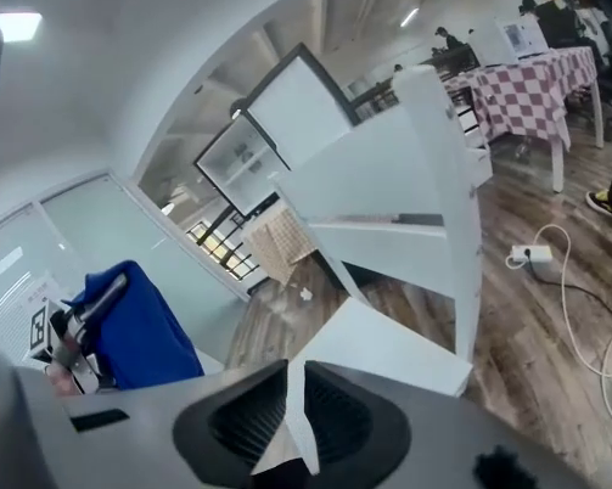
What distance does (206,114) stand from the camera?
323.4 cm

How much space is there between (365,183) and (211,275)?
226.1cm

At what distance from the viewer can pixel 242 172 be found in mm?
1088

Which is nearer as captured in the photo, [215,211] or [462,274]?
[462,274]

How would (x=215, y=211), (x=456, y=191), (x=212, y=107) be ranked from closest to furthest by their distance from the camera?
(x=456, y=191)
(x=212, y=107)
(x=215, y=211)

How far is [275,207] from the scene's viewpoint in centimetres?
85.7

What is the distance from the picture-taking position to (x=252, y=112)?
771 millimetres

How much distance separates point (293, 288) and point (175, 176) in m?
3.962

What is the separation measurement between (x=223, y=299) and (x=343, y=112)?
2.145m

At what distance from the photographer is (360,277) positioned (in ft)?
4.074

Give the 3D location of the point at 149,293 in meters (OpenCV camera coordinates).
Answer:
(-0.179, 0.051, 0.164)

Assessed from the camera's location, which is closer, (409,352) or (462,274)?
(462,274)

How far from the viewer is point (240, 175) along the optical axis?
110.4 cm

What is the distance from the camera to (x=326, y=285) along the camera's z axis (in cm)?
143.5

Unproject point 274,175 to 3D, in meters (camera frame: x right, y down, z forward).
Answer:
(-0.067, -0.148, 0.384)

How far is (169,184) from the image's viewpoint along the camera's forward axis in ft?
11.853

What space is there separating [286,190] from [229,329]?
6.612 ft

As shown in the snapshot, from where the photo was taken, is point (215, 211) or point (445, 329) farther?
point (215, 211)

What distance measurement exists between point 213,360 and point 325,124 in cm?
200.5

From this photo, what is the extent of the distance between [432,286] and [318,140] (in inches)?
29.04

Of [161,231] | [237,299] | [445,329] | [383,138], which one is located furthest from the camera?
[237,299]

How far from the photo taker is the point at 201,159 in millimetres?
933

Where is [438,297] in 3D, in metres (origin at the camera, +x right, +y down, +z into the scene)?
(0.658, 0.243, 0.770)
